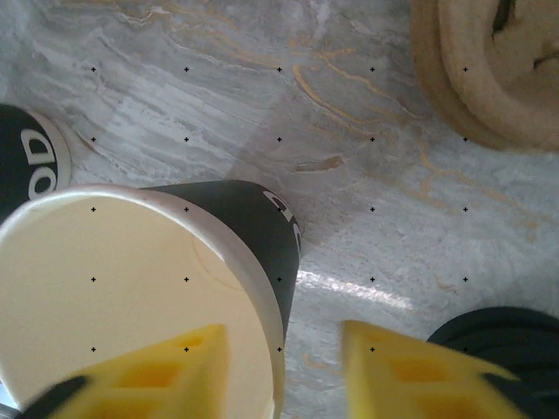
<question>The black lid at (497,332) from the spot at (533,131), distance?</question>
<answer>Around 4.3 in</answer>
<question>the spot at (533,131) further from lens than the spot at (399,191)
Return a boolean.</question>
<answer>False</answer>
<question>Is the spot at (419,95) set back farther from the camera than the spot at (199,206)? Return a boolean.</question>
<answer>True</answer>
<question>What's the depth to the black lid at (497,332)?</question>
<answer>Around 6.1 in</answer>
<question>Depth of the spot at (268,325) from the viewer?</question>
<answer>Around 3.1 in</answer>
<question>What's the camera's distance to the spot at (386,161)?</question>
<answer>Around 6.6 in</answer>
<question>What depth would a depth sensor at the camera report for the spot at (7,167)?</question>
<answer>Around 6.5 in</answer>
